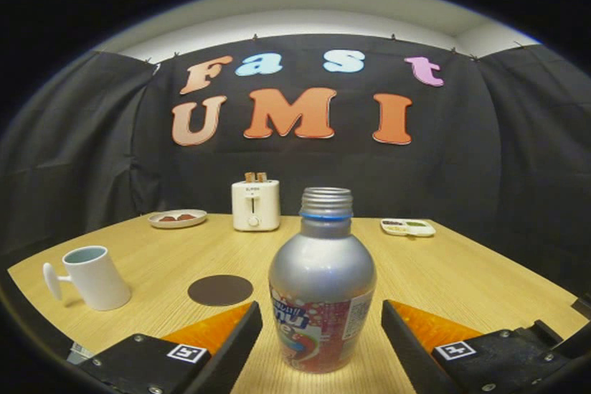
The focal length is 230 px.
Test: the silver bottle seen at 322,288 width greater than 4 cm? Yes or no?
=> Yes.
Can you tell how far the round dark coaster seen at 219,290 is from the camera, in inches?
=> ~12 in.
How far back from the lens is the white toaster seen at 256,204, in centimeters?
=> ~63 cm.
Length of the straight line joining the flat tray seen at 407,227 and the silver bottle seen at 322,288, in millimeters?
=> ~618 mm.
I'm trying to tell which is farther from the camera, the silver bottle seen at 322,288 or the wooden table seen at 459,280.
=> The wooden table.
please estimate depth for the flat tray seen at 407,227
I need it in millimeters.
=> ~684 mm.
